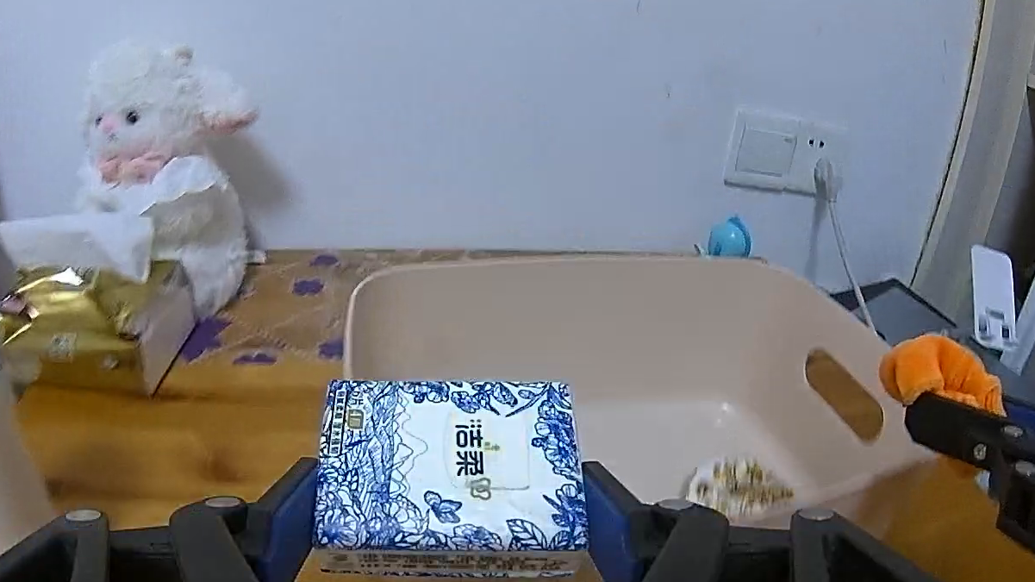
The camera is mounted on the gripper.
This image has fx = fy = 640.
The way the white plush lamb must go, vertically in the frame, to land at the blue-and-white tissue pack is down.
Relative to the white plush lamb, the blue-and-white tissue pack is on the right in the image.
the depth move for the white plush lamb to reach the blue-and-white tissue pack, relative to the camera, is closer
